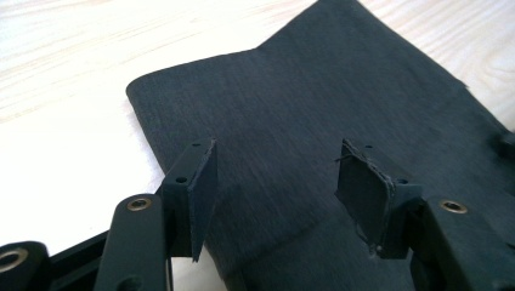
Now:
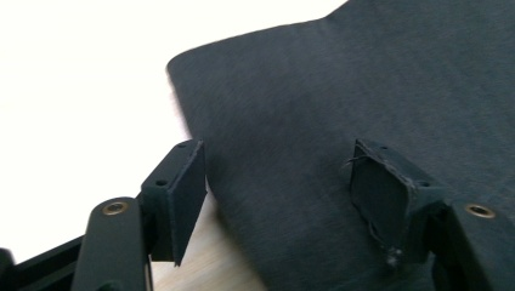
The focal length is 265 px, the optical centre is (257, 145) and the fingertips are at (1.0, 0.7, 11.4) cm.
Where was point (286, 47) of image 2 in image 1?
[223, 71]
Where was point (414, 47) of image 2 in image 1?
[322, 70]
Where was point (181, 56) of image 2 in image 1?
[138, 80]
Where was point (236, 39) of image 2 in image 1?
[182, 66]
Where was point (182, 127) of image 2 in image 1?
[142, 143]
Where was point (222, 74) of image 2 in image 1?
[172, 91]
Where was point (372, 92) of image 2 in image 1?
[292, 104]
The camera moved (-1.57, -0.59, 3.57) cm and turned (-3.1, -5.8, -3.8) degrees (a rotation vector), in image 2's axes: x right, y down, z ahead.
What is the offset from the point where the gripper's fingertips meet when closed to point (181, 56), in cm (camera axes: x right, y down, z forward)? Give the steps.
In image 1: (138, 80)
Lens distortion: small
Corrected for the turn = (138, 80) rotated by (3.1, 5.8, 3.8) degrees = (172, 61)
Disparity in x = 172 - 181 = -9 px, too small to triangulate
Depth by eye: about 14.6 cm
Right of the camera = (x - centre x) * depth / focal length = (181 - 257) * 14.6 / 265 = -4.2 cm
Down from the camera = (y - centre y) * depth / focal length = (56 - 145) * 14.6 / 265 = -4.9 cm
Offset = (right, down, depth) - fingertips = (-4.2, -4.9, 14.6) - (1.0, 0.7, 11.4) = (-5.2, -5.6, 3.2) cm
Between the fingers? no
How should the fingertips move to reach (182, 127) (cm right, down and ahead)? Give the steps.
In image 1: (142, 143)
Lens distortion: small
Corrected for the turn = (142, 143) rotated by (3.1, 5.8, 3.8) degrees = (173, 122)
Disparity in x = 173 - 182 = -9 px, too small to triangulate
Depth by eye: about 13.3 cm
Right of the camera = (x - centre x) * depth / focal length = (182 - 257) * 13.3 / 265 = -3.8 cm
Down from the camera = (y - centre y) * depth / focal length = (127 - 145) * 13.3 / 265 = -0.9 cm
Offset = (right, down, depth) - fingertips = (-3.8, -0.9, 13.3) - (1.0, 0.7, 11.4) = (-4.8, -1.6, 1.9) cm
Between the fingers? no
